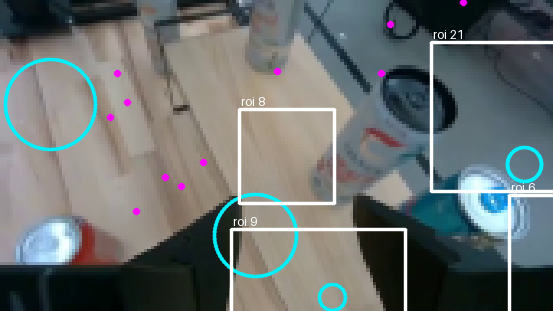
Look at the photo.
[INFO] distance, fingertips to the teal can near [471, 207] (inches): 5.6
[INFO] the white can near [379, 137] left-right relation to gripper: right
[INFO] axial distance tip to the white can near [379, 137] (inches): 3.7
